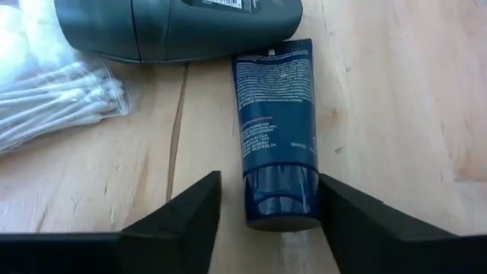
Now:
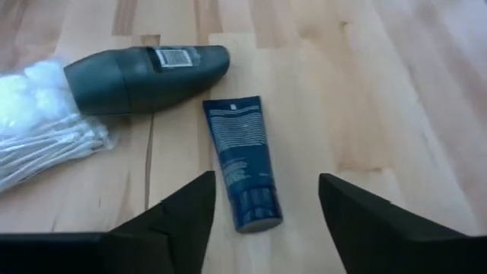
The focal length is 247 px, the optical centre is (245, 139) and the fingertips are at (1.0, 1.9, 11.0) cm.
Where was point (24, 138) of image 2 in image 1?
[11, 90]
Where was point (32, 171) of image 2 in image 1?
[18, 139]
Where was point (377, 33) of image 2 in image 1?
out of view
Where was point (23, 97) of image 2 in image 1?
[11, 35]
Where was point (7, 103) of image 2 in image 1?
out of view
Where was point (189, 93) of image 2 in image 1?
[236, 48]
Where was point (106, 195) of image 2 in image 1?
[117, 179]
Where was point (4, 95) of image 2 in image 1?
out of view
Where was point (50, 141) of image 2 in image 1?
[46, 98]
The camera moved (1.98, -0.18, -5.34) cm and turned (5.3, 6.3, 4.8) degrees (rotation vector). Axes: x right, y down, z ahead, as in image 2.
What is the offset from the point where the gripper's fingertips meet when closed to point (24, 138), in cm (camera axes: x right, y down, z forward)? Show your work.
Same point in image 1: (11, 90)
Lens distortion: small
Without the rotation = (11, 90) rotated by (-5.3, -6.3, -4.8) degrees = (-46, 132)
Shift in x = -46 - 24 = -70 px
Pixels from centre = -46 - 245 = -291 px
Depth = (focal length * move right - pixels from centre * move ahead) / shift = (247 * 1.98 - (-291) * (-5.34)) / (-70) = (489.06 - 1553.94) / (-70) = -1064.88 / (-70) = 15.2 cm
Right of the camera ≈ -13.8 cm
Down from the camera ≈ -0.1 cm
Offset = (right, down, depth) - fingertips = (-13.8, -0.1, 15.2) - (1.0, 1.9, 11.0) = (-14.8, -2.0, 4.2) cm
Would closing now pinch that exact spot? no
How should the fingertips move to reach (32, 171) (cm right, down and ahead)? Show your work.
Same point in image 1: (18, 139)
Lens distortion: small
Without the rotation = (18, 139) rotated by (-5.3, -6.3, -4.8) degrees = (-38, 186)
Shift in x = -38 - 32 = -70 px
Pixels from centre = -38 - 245 = -283 px
Depth = (focal length * move right - pixels from centre * move ahead) / shift = (247 * 1.98 - (-283) * (-5.34)) / (-70) = (489.06 - 1511.22) / (-70) = -1022.16 / (-70) = 14.6 cm
Right of the camera ≈ -12.8 cm
Down from the camera ≈ 1.9 cm
Offset = (right, down, depth) - fingertips = (-12.8, 1.9, 14.6) - (1.0, 1.9, 11.0) = (-13.8, 0.0, 3.6) cm
Would closing now pinch that exact spot? no
